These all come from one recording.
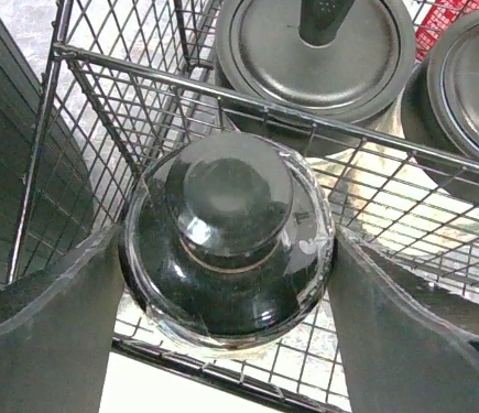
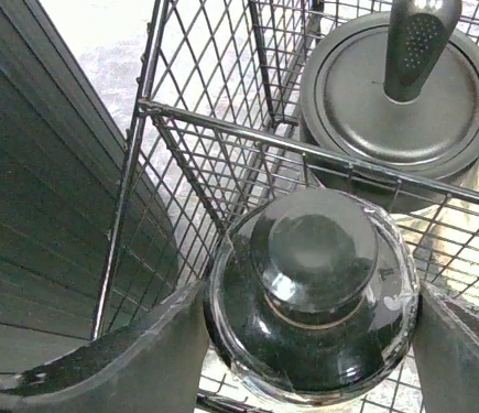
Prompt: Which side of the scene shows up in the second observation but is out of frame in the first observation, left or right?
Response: left

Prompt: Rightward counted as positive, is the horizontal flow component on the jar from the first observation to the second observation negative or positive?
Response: positive

